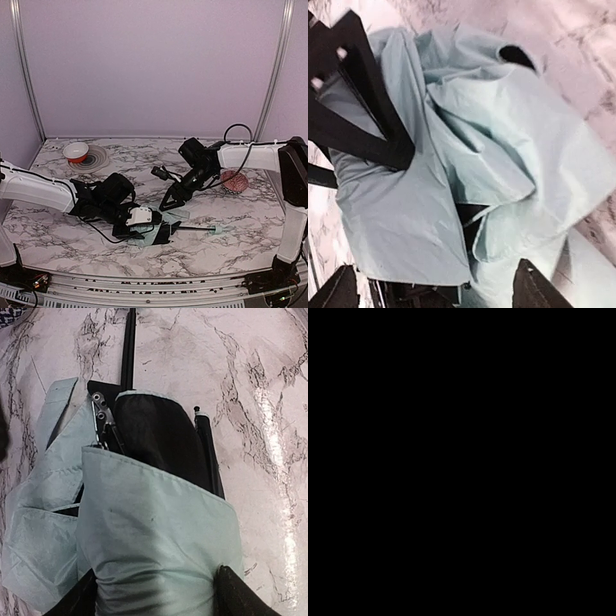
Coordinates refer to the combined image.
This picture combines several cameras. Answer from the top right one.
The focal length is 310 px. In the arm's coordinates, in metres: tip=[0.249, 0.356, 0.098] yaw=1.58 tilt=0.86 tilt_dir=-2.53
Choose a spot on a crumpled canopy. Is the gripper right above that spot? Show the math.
Crumpled canopy: pixel (447, 162)
Going straight down, the gripper lands at: (494, 252)
Error right in the picture ≈ -0.017 m
Error up in the picture ≈ 0.044 m
Picture right, in the arm's axes = (cos(yaw), sin(yaw)) = (cos(1.58), sin(1.58)) = (-0.009, 1.000)
Picture up, in the arm's axes = (-sin(yaw), cos(yaw)) = (-1.000, -0.009)
Move = error right × picture right + error up × picture up = -0.017 × (-0.009, 1.000) + 0.044 × (-1.000, -0.009) = (-0.044, -0.017) m
Goal = tip + move = (0.249, 0.356) + (-0.044, -0.017) = (0.205, 0.339) m
Length of the move = √((-0.044)² + (-0.017)²) = 0.047 m
Lined up (within 0.02 m)? 0.047 ≥ 0.02, so no
